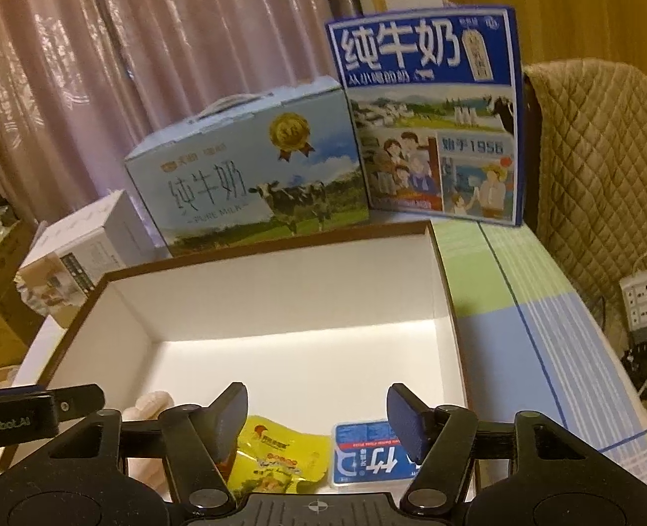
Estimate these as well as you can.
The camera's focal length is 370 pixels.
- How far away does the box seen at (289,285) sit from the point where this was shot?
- The box seen at (289,285) appears at a camera distance of 349 mm.
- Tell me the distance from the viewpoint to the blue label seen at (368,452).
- The depth of the blue label seen at (368,452) is 238 mm.
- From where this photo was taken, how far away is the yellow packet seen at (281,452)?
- Along the camera's viewing axis, the yellow packet seen at (281,452) is 277 mm out.
